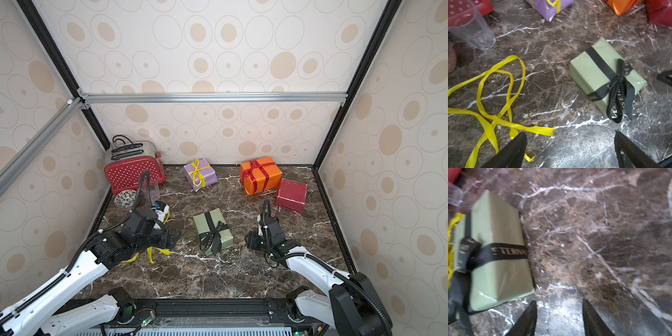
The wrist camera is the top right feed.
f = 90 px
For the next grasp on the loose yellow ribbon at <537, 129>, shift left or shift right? Left.
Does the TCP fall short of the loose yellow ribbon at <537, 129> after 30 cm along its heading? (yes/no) No.
